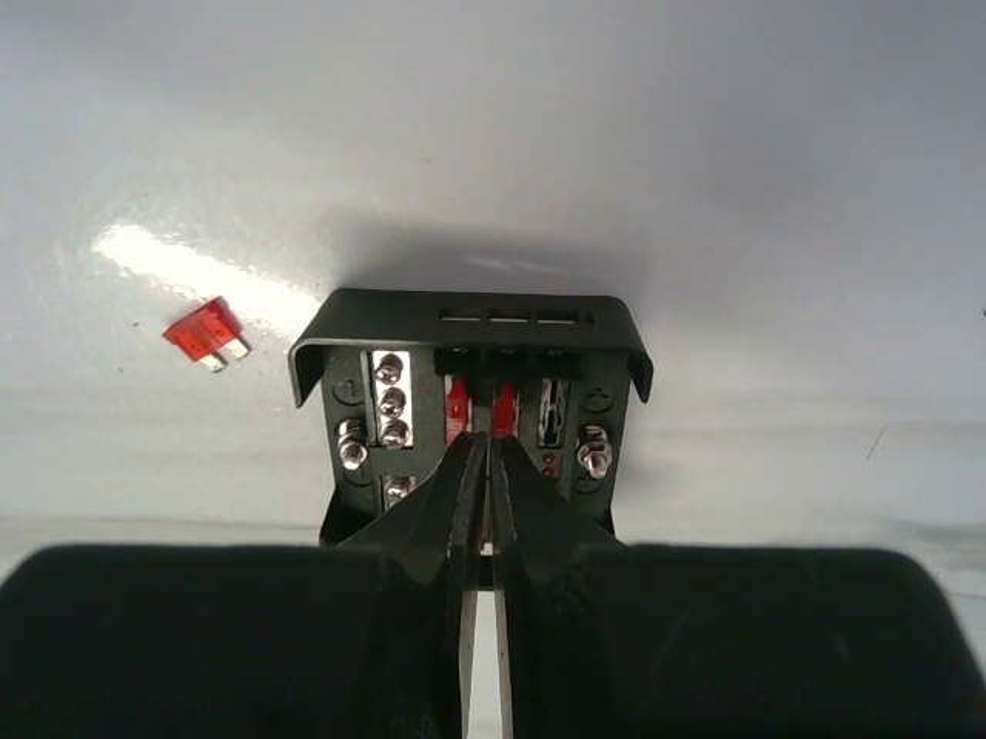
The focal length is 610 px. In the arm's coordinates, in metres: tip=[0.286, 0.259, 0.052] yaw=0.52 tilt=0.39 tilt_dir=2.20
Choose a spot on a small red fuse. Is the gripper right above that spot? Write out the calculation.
Small red fuse: at (210, 330)
Going straight down, the gripper lands at: (478, 417)
Offset right in the image ≈ -0.080 m
Offset up in the image ≈ 0.013 m
Image right, in the arm's axes = (cos(yaw), sin(yaw)) = (cos(0.52), sin(0.52)) = (0.868, 0.497)
Image up, in the arm's axes = (-sin(yaw), cos(yaw)) = (-0.497, 0.868)
Move = offset right * image right + offset up * image up = -0.080 * (0.868, 0.497) + 0.013 * (-0.497, 0.868) = (-0.076, -0.028) m
Goal = tip + move = (0.286, 0.259) + (-0.076, -0.028) = (0.210, 0.231) m
Distance to move = sqrt((-0.076)^2 + (-0.028)^2) = 0.081 m
Lined up (within 0.02 m)? 0.081 >= 0.02, so no
